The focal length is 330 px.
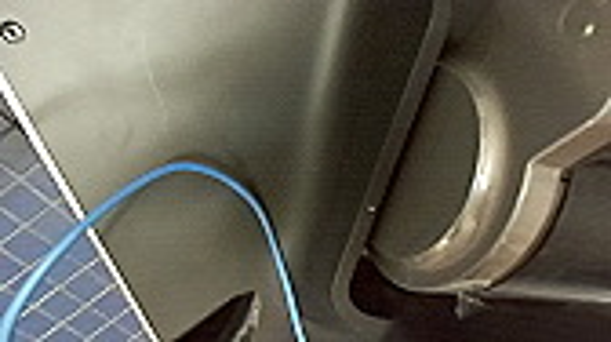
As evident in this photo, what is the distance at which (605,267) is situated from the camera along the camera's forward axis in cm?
13.5

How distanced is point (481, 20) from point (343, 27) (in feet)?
0.21

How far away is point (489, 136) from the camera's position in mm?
123

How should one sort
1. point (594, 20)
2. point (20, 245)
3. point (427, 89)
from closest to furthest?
1. point (594, 20)
2. point (427, 89)
3. point (20, 245)

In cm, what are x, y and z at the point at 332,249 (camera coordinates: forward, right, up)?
(18.4, 1.8, -3.9)

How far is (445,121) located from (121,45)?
15.3 cm

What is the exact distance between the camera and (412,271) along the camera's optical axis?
0.15 meters

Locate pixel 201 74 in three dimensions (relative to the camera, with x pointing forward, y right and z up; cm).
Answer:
(16.4, -5.0, 5.3)

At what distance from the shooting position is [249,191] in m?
0.19

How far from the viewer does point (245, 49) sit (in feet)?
0.55

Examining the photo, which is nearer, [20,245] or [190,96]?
[190,96]

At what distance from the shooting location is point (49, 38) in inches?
5.65

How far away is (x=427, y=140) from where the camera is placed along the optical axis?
0.15 meters

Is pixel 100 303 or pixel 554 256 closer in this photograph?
pixel 554 256

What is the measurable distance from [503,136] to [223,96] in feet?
0.42

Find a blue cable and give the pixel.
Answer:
[230,183]

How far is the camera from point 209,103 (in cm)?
16.9

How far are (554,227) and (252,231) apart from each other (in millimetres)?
143
